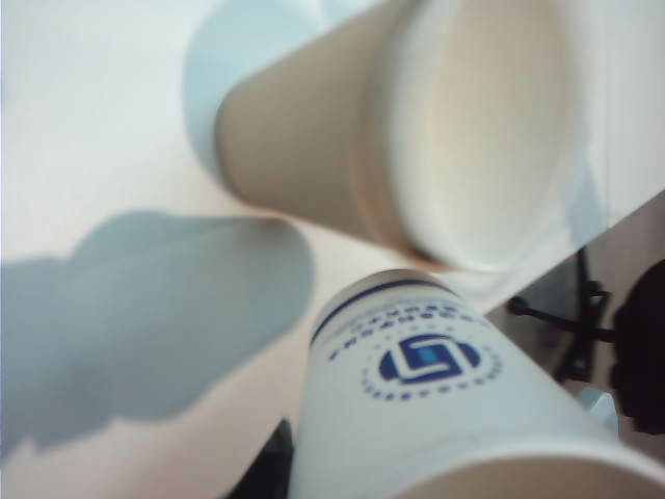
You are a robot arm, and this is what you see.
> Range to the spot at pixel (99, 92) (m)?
0.148 metres.
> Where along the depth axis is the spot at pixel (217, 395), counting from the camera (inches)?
7.8 inches.
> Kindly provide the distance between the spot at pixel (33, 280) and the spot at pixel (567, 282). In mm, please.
2090 millimetres.
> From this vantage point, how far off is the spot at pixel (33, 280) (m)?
0.148 metres.
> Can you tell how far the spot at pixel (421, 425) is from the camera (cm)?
7.4 centimetres.
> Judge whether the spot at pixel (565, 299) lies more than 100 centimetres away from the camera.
Yes.
